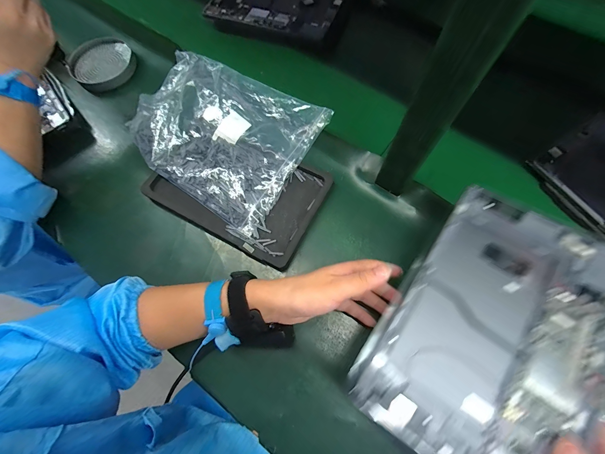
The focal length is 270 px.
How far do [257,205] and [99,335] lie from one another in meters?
0.224

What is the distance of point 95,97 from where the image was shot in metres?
0.494

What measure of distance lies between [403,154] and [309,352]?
0.265 metres

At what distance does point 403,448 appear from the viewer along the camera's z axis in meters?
0.301

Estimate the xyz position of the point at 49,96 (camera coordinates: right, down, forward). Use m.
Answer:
(-0.431, -0.223, 0.459)

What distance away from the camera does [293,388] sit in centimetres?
32.0

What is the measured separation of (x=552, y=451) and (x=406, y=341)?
0.127 m

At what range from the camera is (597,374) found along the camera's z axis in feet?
0.746

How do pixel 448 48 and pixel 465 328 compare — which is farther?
pixel 465 328

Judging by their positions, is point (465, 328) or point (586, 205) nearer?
point (465, 328)

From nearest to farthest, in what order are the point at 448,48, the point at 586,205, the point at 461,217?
1. the point at 448,48
2. the point at 461,217
3. the point at 586,205

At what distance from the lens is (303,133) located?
0.410 meters

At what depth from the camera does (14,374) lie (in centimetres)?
19.6

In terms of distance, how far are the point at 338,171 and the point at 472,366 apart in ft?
0.960

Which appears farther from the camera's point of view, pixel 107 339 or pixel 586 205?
pixel 586 205

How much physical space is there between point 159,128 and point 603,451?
58.1 cm

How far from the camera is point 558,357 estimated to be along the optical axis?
23.7cm

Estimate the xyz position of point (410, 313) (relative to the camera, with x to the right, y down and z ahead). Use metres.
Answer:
(0.106, 0.085, 0.265)

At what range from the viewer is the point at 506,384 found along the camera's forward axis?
0.233 m

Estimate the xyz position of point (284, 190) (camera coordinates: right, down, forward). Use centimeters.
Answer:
(-2.7, -5.4, 39.5)

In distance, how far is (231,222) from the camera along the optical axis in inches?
14.90

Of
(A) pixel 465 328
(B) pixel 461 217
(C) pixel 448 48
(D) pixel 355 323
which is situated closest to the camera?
(C) pixel 448 48

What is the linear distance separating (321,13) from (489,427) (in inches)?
26.04
